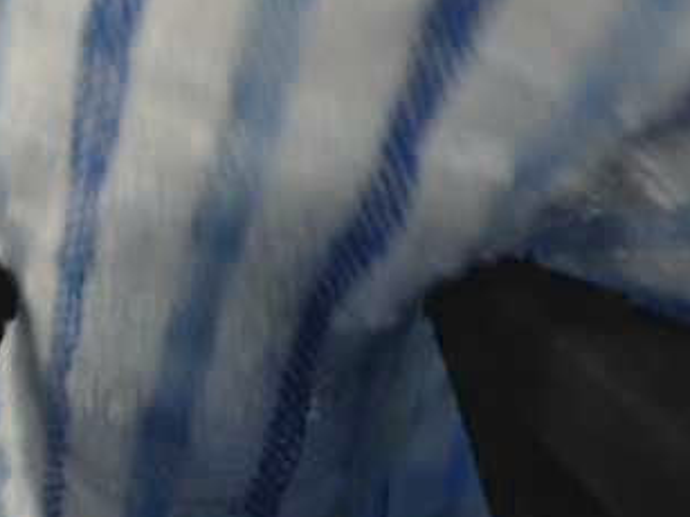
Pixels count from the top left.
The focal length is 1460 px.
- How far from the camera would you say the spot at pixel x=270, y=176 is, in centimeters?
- 11.0 centimeters
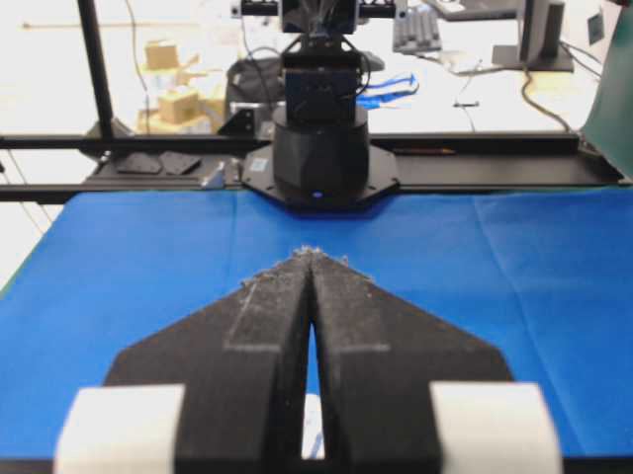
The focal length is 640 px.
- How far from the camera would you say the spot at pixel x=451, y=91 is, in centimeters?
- 121.1 centimeters
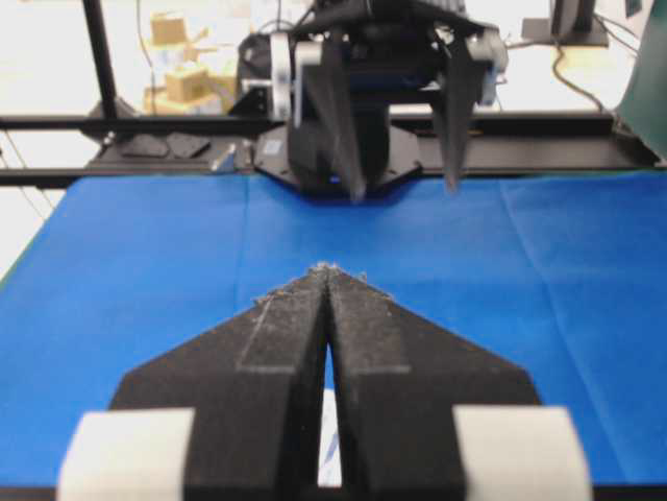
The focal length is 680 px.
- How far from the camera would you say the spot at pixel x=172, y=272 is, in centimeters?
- 65.0 centimeters
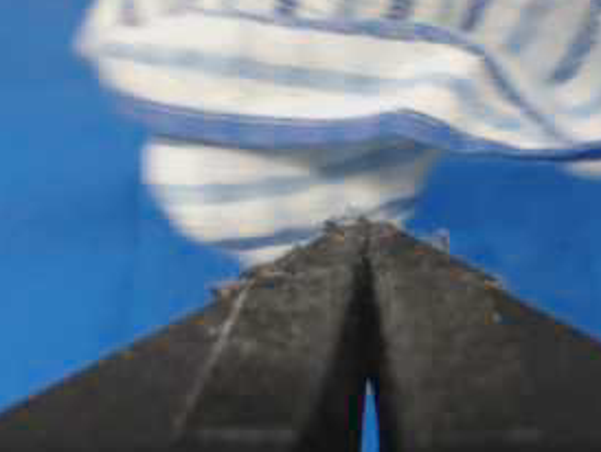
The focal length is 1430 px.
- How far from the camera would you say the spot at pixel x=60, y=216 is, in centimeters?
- 60.5 centimeters
